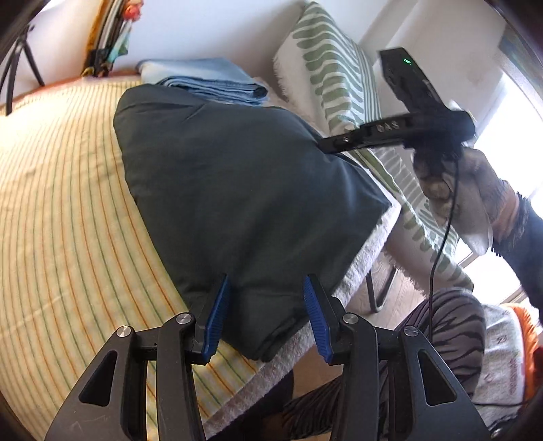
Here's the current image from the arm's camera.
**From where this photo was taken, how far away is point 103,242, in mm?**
~103 millimetres

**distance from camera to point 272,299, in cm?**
~11.7 centimetres

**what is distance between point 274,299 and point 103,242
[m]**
~0.115 metres

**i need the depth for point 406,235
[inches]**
~17.2 inches

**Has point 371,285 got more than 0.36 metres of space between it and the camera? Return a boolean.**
true

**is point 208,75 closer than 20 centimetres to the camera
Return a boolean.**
false

